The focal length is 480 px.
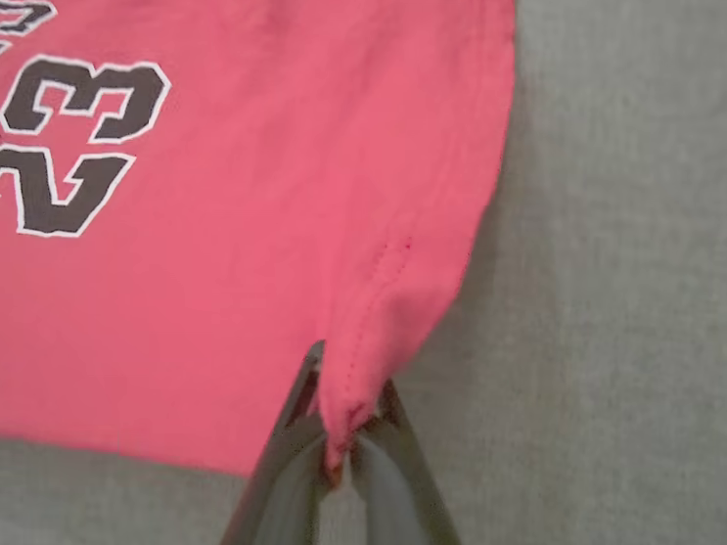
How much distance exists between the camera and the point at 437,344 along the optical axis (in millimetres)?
158

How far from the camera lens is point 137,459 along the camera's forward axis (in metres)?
0.154

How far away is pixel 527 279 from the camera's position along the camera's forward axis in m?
0.162

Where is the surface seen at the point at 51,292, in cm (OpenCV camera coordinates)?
(-11.2, 0.7, 16.6)

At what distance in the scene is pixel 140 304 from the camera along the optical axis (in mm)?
161

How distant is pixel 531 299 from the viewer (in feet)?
0.525

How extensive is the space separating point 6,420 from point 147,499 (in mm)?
55

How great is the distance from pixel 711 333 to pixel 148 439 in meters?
0.180

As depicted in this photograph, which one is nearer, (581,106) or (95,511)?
(95,511)

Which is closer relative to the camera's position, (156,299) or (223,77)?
(156,299)

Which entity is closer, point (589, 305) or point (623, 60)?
point (589, 305)

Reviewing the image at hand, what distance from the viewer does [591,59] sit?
186 millimetres

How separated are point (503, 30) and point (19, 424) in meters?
0.219

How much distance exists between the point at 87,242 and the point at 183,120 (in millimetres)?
59

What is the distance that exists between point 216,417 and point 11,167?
0.137m

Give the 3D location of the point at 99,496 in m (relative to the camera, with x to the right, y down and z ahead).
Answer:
(-0.089, 0.076, 0.152)

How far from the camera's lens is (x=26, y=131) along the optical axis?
194mm

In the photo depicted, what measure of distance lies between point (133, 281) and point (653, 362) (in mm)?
173

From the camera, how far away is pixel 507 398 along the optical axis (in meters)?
0.152

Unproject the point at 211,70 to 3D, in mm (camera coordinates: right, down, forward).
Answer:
(-61, -80, 196)

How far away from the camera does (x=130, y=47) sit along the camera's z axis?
20.6 cm
